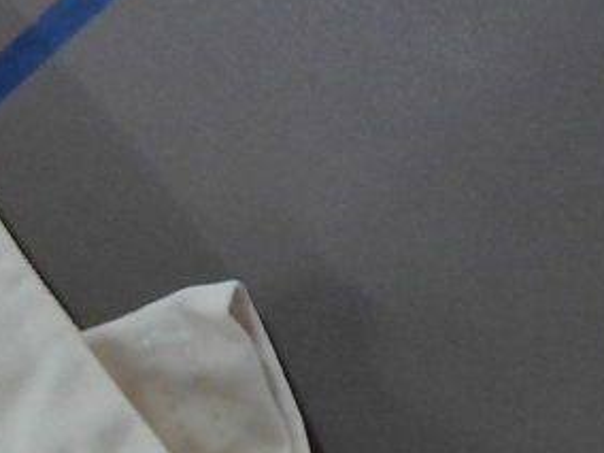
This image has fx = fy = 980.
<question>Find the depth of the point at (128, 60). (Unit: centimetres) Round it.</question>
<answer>~21 centimetres</answer>
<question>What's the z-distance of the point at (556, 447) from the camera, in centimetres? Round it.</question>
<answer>~17 centimetres</answer>
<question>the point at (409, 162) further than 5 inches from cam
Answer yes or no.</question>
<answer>yes</answer>
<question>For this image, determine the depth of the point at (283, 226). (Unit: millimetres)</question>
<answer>~196 millimetres</answer>
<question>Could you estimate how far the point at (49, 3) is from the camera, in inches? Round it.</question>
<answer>~9 inches</answer>
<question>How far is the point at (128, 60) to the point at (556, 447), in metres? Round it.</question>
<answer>~0.12 metres</answer>
